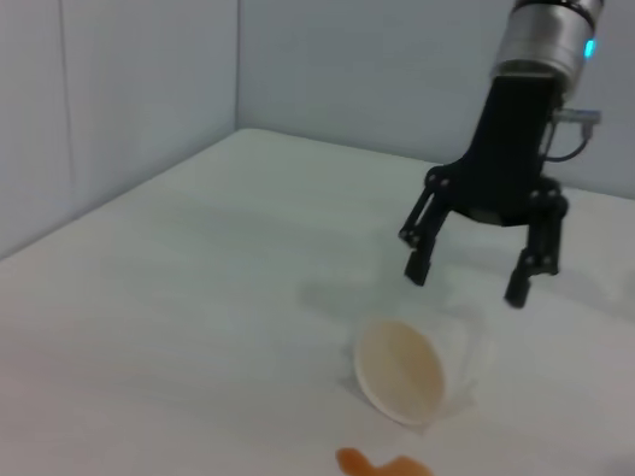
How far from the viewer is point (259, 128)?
1.052 m

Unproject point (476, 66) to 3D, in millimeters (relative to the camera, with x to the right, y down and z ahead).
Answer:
(196, -212, 918)

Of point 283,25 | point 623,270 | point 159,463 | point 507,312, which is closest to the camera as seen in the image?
point 159,463

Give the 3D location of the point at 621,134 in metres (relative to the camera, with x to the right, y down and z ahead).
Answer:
(0.367, -0.126, 0.907)

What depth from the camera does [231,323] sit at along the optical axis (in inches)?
22.53

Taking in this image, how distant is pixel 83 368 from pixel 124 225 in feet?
0.780

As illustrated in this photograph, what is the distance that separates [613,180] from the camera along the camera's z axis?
0.931m

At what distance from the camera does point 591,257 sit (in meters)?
0.758

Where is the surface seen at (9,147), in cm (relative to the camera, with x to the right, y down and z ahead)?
(-25.8, -7.6, 61.3)

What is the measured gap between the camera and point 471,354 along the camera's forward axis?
568 mm

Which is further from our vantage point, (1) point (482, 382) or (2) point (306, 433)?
(1) point (482, 382)

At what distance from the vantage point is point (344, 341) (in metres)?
0.565

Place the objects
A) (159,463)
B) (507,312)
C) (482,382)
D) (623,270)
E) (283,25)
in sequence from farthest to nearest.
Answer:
(283,25) > (623,270) > (507,312) > (482,382) > (159,463)

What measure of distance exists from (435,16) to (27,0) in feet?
1.634

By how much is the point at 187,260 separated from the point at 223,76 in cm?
39.6

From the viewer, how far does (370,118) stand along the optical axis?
990 millimetres

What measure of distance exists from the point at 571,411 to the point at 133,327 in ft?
1.057

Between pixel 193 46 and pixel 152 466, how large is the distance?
0.589m

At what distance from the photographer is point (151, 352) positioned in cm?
52.7

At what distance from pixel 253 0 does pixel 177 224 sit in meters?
0.393

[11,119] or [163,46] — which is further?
[163,46]

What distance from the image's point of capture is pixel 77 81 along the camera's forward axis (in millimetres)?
684

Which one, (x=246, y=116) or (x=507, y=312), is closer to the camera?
(x=507, y=312)
